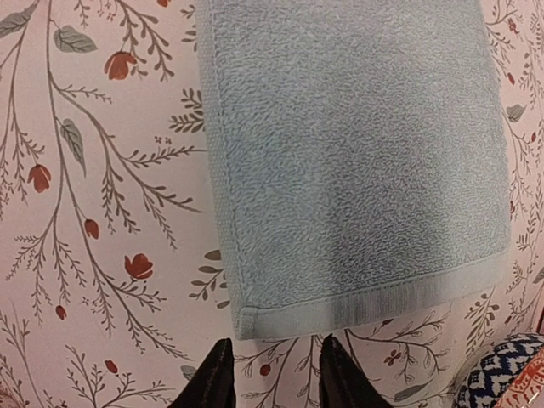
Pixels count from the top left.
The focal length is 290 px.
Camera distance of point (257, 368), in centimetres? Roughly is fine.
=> Its depth is about 13 centimetres.
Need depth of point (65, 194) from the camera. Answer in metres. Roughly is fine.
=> Close to 0.10 metres.
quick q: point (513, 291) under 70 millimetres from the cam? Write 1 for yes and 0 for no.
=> 0
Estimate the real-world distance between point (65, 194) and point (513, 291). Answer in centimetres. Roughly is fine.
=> About 30 centimetres.
